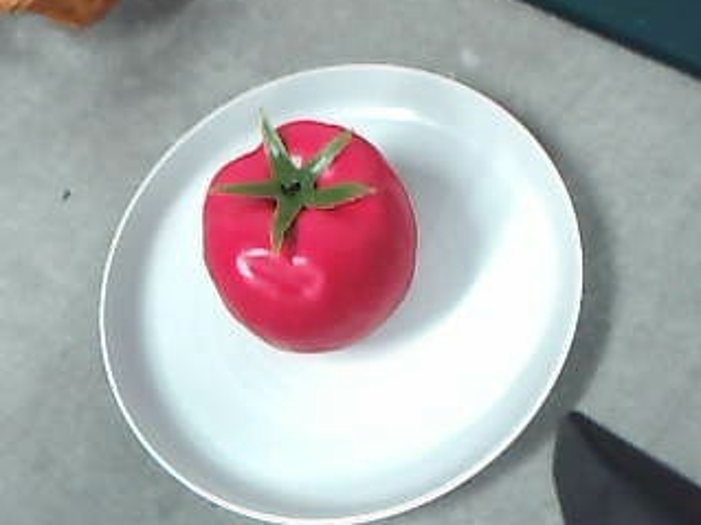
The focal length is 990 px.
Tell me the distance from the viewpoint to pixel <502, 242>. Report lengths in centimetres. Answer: Estimated at 37.8 cm.
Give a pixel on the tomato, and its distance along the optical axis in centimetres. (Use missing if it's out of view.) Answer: <308, 238>, 33.3 cm
